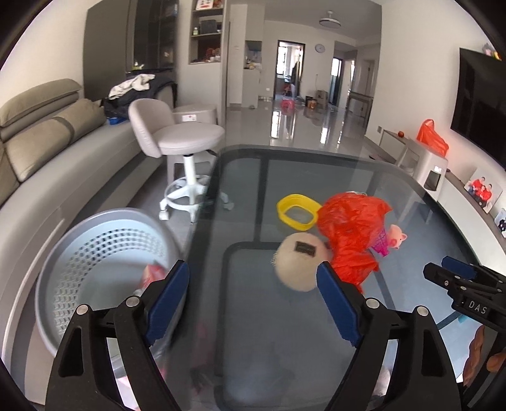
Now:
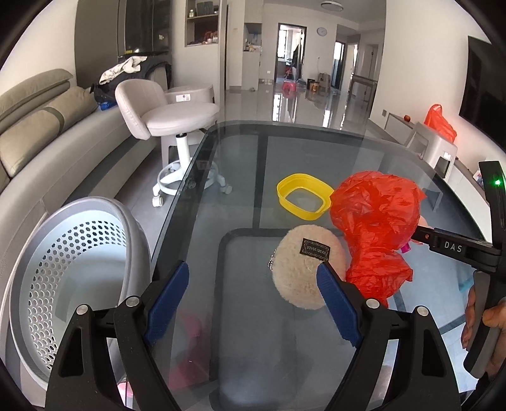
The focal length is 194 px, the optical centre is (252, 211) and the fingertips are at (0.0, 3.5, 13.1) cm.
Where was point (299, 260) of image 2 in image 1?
[293, 257]
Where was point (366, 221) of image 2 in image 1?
[342, 228]
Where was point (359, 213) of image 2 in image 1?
[337, 223]
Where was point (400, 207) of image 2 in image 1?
[366, 218]
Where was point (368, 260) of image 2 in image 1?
[344, 255]
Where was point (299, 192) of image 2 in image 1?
[295, 208]
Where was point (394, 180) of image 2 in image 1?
[362, 199]
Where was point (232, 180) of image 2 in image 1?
[234, 198]
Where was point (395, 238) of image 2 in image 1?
[363, 240]
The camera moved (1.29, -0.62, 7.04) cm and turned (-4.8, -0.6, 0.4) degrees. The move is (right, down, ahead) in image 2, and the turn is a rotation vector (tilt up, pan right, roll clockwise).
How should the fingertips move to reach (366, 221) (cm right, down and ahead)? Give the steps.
Match in image 1: (342, 228)
Lens distortion: too large to triangulate
Estimated depth ≈ 14.9 cm
Right of the camera ≈ 9.9 cm
Down from the camera ≈ 0.8 cm
Offset = (right, down, depth) - fingertips = (9.9, 0.8, 14.9) - (0.0, 3.5, 13.1) = (9.9, -2.7, 1.8) cm
Is that point where the fingertips would close? no
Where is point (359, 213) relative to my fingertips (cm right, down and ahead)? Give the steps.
Match in image 1: (337, 223)
Lens distortion: too large to triangulate
Estimated depth ≈ 15.4 cm
Right of the camera ≈ 9.4 cm
Down from the camera ≈ 0.2 cm
Offset = (right, down, depth) - fingertips = (9.4, 0.2, 15.4) - (0.0, 3.5, 13.1) = (9.4, -3.3, 2.3) cm
Is that point where the fingertips would close? no
